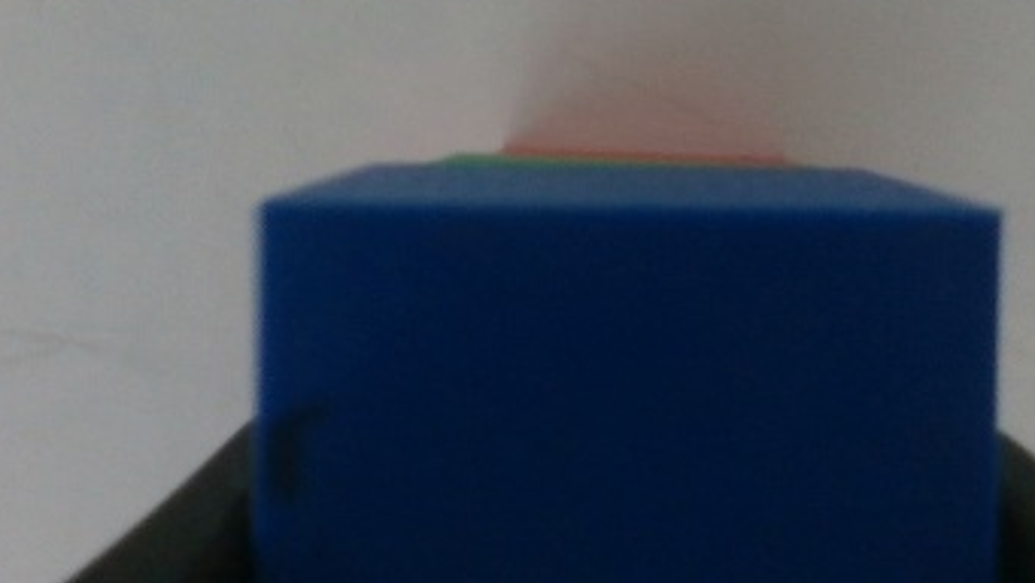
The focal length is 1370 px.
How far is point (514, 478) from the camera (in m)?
0.097
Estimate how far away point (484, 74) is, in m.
0.236
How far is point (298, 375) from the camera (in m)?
0.097
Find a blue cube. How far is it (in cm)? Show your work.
Pixel: (623, 490)
Opposite edges: (259, 434), (997, 434)
Apparent size = 997 − 259 = 738 px
Actual size ≈ 5.4 cm
Distance = focal length × actual size ÷ apparent size = 1370 × 5.4 ÷ 738 = 10.0 cm
